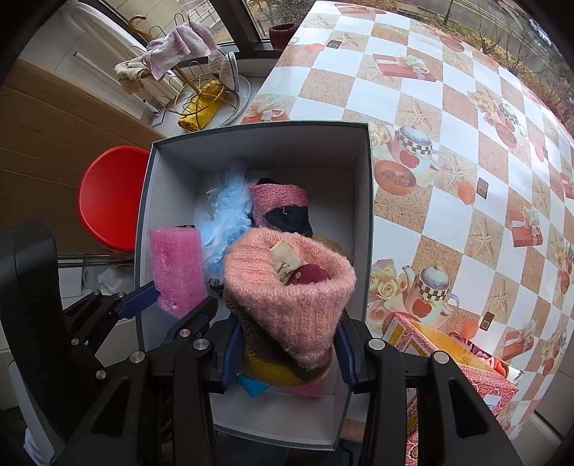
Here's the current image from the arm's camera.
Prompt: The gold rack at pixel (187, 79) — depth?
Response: Looks like 65.1 centimetres.

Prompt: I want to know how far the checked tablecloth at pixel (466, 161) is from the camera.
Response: Estimated at 20.7 centimetres.

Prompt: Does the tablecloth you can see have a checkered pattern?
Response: Yes, it does

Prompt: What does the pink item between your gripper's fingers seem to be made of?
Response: Knitted yarn or wool

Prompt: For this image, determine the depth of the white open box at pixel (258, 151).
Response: Depth: 20.6 centimetres.

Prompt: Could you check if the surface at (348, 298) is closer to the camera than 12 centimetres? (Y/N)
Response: Y

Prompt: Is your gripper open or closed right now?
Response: My gripper is partly open, with its fingers apart on either side of an item.

